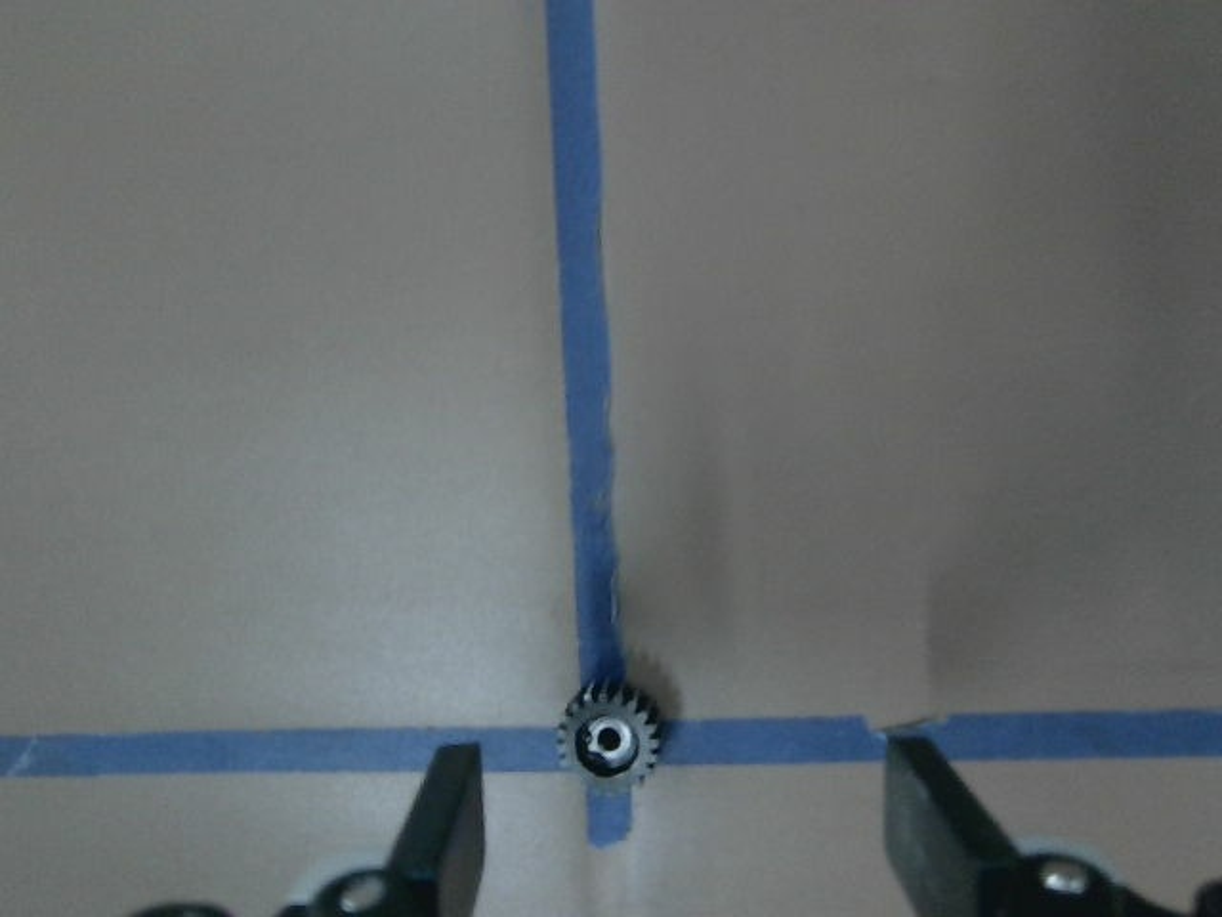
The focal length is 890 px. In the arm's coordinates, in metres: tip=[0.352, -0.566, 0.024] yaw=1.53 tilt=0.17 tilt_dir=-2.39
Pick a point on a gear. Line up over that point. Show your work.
Gear: pixel (608, 736)
Going straight down, the gripper lands at: (688, 729)
Error right in the picture: about -0.017 m
Error up in the picture: about 0.000 m
Picture right, in the arm's axes = (cos(yaw), sin(yaw)) = (cos(1.53), sin(1.53)) = (0.041, 0.999)
Picture up, in the arm's axes = (-sin(yaw), cos(yaw)) = (-0.999, 0.041)
Move = error right * picture right + error up * picture up = -0.017 * (0.041, 0.999) + 0.000 * (-0.999, 0.041) = (-0.001, -0.017) m
Target = tip + move = (0.352, -0.566) + (-0.001, -0.017) = (0.351, -0.583) m
Length of the move = sqrt((-0.001)^2 + (-0.017)^2) = 0.017 m
Lined up before the move (within 0.02 m)? 0.017 < 0.02, so yes
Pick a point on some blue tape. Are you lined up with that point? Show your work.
Blue tape: pixel (596, 449)
Going straight down, the gripper lands at: (688, 729)
Error right in the picture: about -0.018 m
Error up in the picture: about 0.060 m
Picture right, in the arm's axes = (cos(yaw), sin(yaw)) = (cos(1.53), sin(1.53)) = (0.041, 0.999)
Picture up, in the arm's axes = (-sin(yaw), cos(yaw)) = (-0.999, 0.041)
Move = error right * picture right + error up * picture up = -0.018 * (0.041, 0.999) + 0.060 * (-0.999, 0.041) = (-0.061, -0.016) m
Target = tip + move = (0.352, -0.566) + (-0.061, -0.016) = (0.291, -0.582) m
Length of the move = sqrt((-0.061)^2 + (-0.016)^2) = 0.063 m
Lined up (within 0.02 m)? 0.063 >= 0.02, so no
